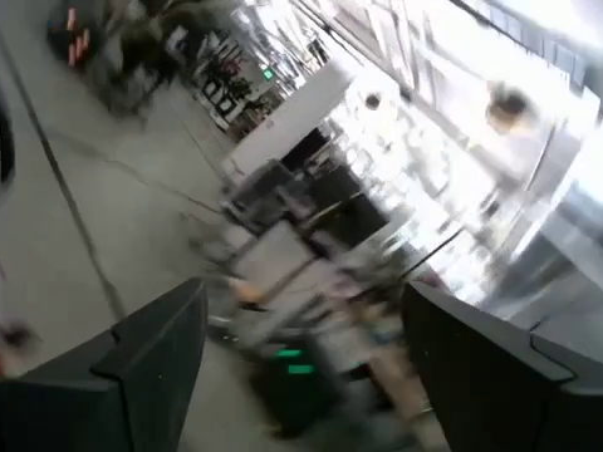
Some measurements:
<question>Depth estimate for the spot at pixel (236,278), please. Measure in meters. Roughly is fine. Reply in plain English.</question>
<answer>The estimated depth of the spot at pixel (236,278) from the camera is 3.73 meters.</answer>
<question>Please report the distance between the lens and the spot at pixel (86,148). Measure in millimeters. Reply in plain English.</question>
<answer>Relative to the camera, the spot at pixel (86,148) sits at a depth of 3452 millimeters.</answer>
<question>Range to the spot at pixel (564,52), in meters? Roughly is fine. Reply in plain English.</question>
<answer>The camera is separated from the spot at pixel (564,52) by 2.84 meters.</answer>
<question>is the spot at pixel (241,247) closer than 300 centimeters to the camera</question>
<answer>No</answer>
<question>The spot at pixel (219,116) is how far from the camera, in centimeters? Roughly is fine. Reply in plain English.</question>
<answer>In this image, the depth of the spot at pixel (219,116) is roughly 530 centimeters.</answer>
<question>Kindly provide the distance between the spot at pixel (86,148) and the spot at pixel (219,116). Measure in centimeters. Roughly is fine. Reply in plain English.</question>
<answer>Between the spot at pixel (86,148) and the spot at pixel (219,116), the distance is 216 centimeters.</answer>
